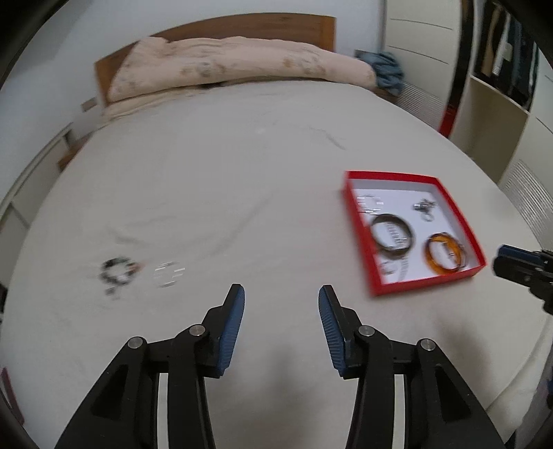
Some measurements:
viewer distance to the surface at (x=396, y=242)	272 mm
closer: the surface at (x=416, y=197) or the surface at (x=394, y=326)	the surface at (x=394, y=326)
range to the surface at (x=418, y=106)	1057 mm
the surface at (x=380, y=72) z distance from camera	1052 mm
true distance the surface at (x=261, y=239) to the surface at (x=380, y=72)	1564 mm
